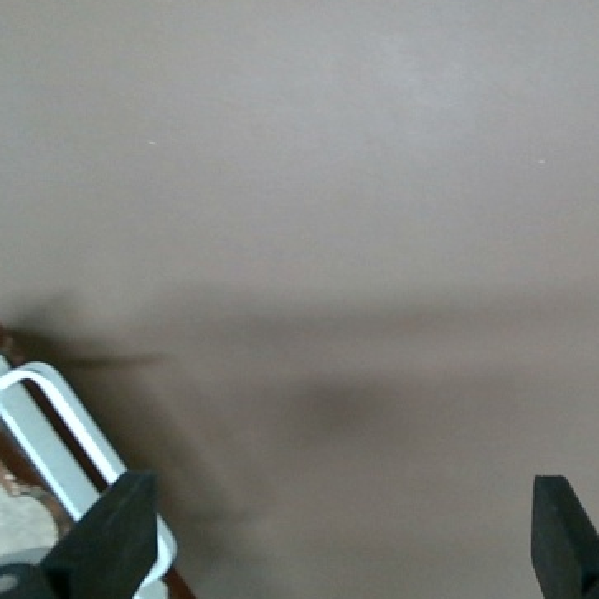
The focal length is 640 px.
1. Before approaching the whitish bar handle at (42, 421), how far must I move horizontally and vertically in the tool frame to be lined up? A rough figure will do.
Left by 21 cm, down by 10 cm.
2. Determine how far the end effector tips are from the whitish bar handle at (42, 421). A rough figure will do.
33 cm.
